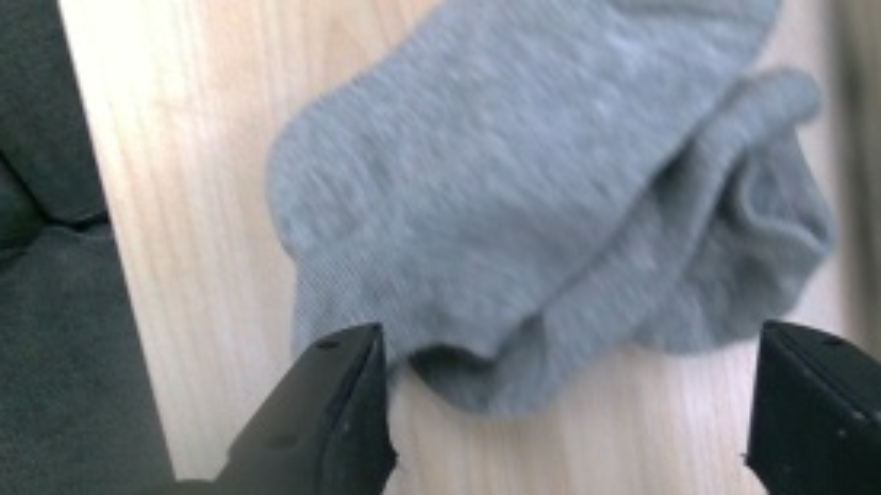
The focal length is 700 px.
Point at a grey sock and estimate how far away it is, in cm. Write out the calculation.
Location: (512, 180)
Edge pixels: (274, 221), (790, 132)
Apparent size = sqrt((790 - 274)^2 + (221 - 132)^2) = 524 px
Physical size ≈ 12.7 cm
Depth = focal length * physical size / apparent size = 700 * 12.7 / 524 = 17.0 cm
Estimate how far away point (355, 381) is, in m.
0.088
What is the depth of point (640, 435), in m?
0.182
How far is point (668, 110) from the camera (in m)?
0.154
